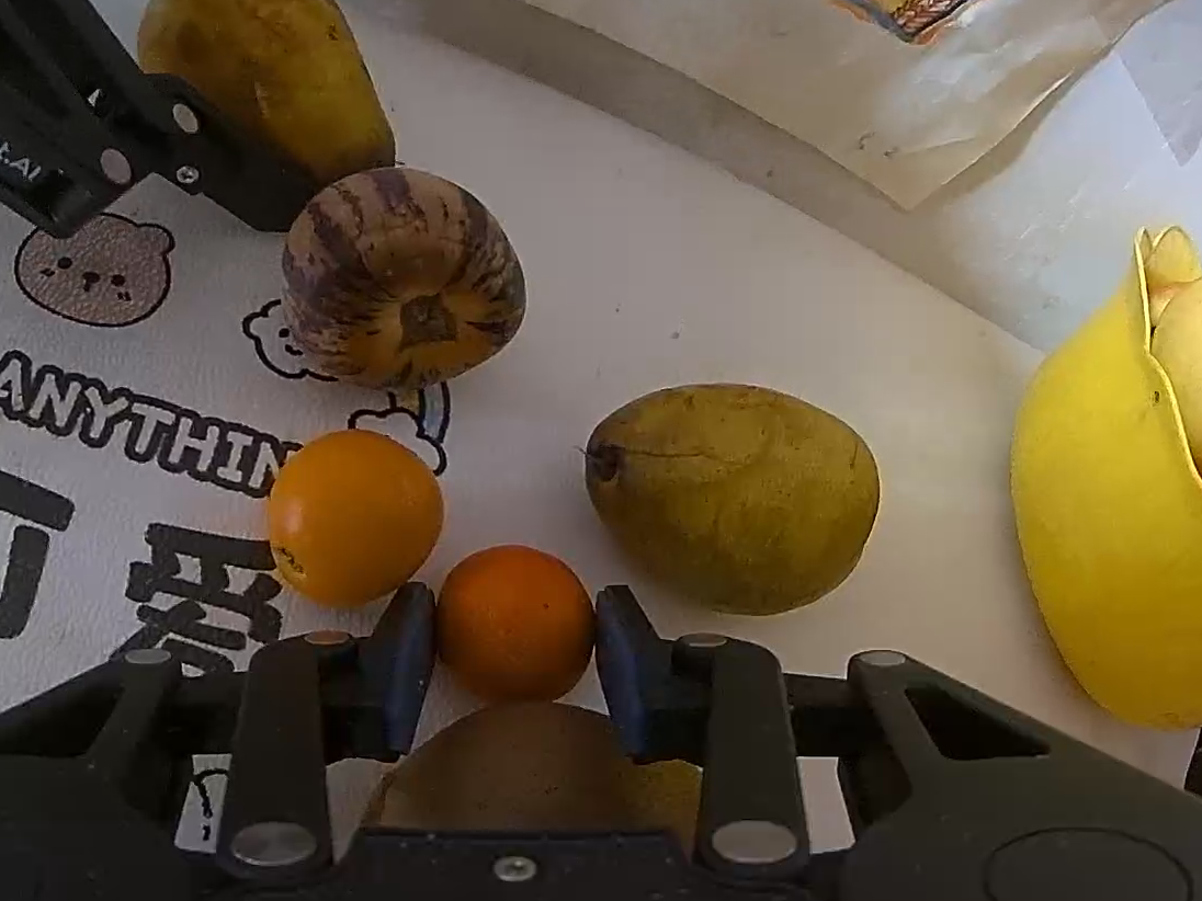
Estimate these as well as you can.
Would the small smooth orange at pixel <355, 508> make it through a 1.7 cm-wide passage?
no
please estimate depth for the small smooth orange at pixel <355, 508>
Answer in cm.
14.5 cm
